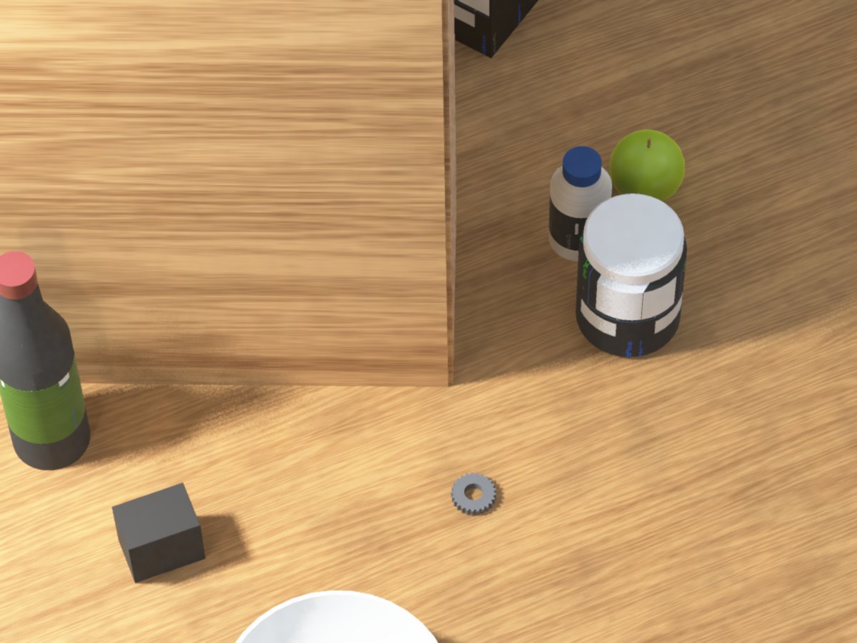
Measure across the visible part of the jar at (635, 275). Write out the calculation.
Actual span: about 8.0 cm
Opposite edges: (578, 270), (684, 280)
Span in the image = sqrt((684 - 578)^2 + (280 - 270)^2) = 106 px
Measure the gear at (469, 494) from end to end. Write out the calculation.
Actual span: about 3.3 cm
Opposite edges: (451, 494), (495, 494)
Span in the image = 495 - 451 = 44 px
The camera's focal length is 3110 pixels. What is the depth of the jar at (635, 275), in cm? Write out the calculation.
Depth = focal length * actual span / span in the image = 3110 * 8.0 / 106 = 234.7 cm
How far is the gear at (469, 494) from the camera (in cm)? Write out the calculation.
Depth = focal length * actual span / span in the image = 3110 * 3.3 / 44 = 233.2 cm
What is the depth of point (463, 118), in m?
2.542
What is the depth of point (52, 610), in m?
2.302
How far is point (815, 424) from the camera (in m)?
2.380
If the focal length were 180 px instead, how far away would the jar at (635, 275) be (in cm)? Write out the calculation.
Depth = focal length * actual span / span in the image = 180 * 8.0 / 106 = 13.6 cm
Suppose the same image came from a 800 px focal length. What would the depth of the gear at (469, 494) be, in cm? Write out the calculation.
Depth = focal length * actual span / span in the image = 800 * 3.3 / 44 = 60.0 cm
